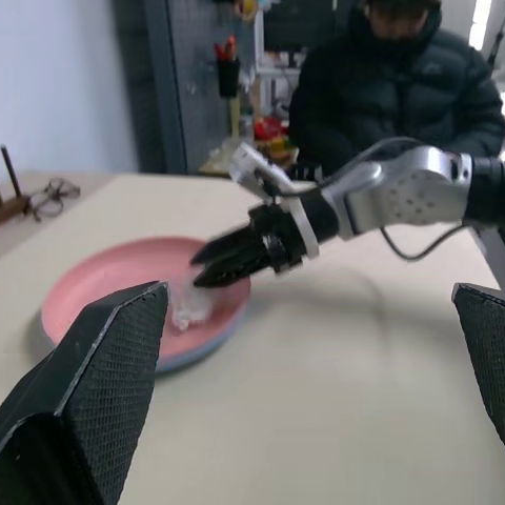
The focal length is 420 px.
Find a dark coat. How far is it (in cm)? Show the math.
Location: (367, 89)
Opposite edges: (294, 97), (489, 75)
Size in pixels = √((489 - 294)² + (97 - 75)²) = 196 px
Physical size ≈ 47.3 cm
Depth = focal length × physical size / size in pixels = 420 × 47.3 / 196 = 101.4 cm
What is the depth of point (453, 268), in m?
0.490
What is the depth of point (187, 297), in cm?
39.8
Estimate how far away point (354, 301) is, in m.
0.428
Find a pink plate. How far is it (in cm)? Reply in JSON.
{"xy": [149, 260], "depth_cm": 46.1}
